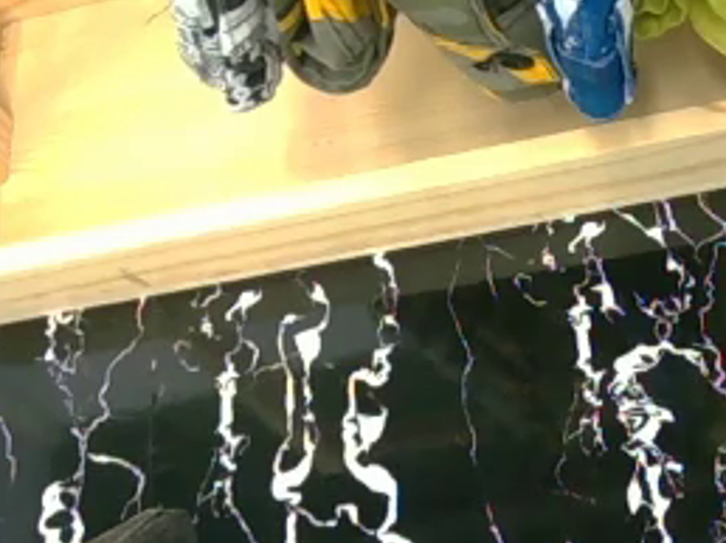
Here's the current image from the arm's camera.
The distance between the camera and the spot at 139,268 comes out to 62 centimeters.
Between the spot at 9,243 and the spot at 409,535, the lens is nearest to the spot at 409,535.
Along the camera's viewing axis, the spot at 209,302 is 63 centimeters out.
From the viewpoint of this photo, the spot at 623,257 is 56 centimeters away.
